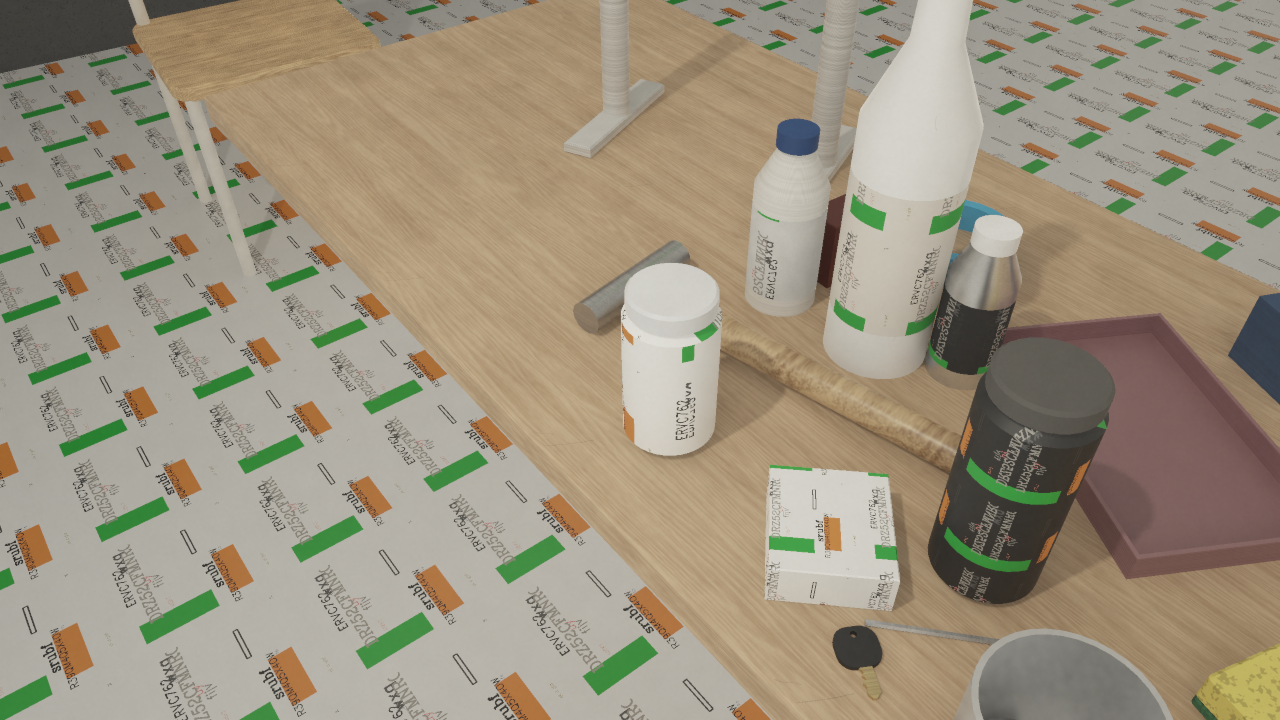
(1) Need depth of the hammer seen at (790, 370) from the camera. Give it in feet. No need to be exact. Format: JSON
Solution: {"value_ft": 2}
(2) Is the jar seen at (1019, 467) set back farther from the camera than the point at (578, 154)? Format: JSON
Solution: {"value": false}
(3) The point at (424, 6) — depth? Give it in feet. No need to be exact. Format: JSON
Solution: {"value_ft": 11}
(4) Quick one: depth of the point at (129, 598)? Give it in feet. No need to be exact. Format: JSON
Solution: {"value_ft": 5}
(5) Checking: how far is the point at (259, 574) from my camera right now? Give it in feet. No need to be exact. Format: JSON
Solution: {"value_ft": 5}
(6) Of the point at (17, 451) and the point at (960, 5), which is a longer way from the camera? Format: JSON
Solution: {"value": "point at (17, 451)"}
(7) More than 5 ft between the camera and the point at (24, 70)? Format: JSON
Solution: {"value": true}
